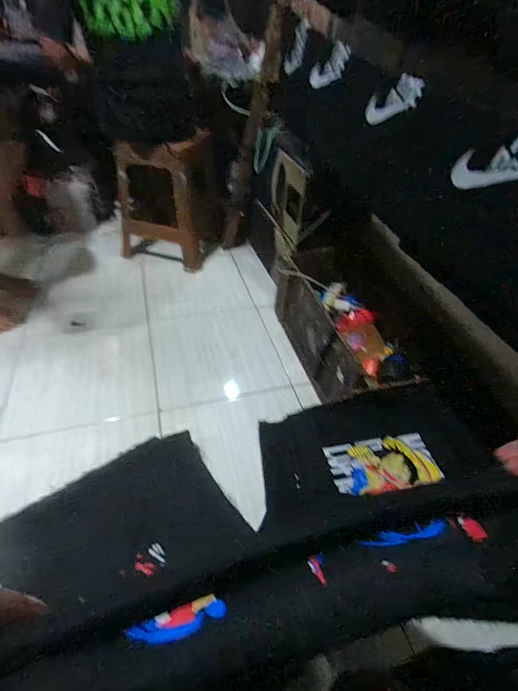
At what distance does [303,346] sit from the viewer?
1.173 metres

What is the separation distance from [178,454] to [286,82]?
1201 mm

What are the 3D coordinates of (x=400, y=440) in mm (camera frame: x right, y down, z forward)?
(339, 226, 834)

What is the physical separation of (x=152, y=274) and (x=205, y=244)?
27.9 centimetres

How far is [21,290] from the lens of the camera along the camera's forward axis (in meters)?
1.320

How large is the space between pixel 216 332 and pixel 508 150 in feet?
3.125

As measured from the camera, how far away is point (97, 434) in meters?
0.927

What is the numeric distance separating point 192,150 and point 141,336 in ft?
2.295

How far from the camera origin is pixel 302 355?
1173 mm

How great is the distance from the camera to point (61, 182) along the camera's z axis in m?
1.554

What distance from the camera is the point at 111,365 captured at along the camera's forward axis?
1.090 metres

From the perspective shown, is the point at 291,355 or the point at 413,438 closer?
the point at 413,438

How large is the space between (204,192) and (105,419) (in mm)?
1023

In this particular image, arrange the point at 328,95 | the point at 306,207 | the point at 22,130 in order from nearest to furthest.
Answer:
the point at 328,95 < the point at 306,207 < the point at 22,130

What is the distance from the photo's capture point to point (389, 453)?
80.6 cm

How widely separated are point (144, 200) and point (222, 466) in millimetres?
1125

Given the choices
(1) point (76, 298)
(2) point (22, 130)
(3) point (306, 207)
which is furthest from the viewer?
(2) point (22, 130)

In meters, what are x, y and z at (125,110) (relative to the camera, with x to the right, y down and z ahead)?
(-0.447, -0.790, 1.175)

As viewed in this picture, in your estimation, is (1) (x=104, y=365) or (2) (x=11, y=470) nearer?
(2) (x=11, y=470)

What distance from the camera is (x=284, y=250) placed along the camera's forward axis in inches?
49.72

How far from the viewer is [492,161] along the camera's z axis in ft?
1.551

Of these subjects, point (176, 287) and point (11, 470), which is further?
point (176, 287)

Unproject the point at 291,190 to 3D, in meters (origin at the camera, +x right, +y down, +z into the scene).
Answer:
(0.113, -0.534, 1.204)
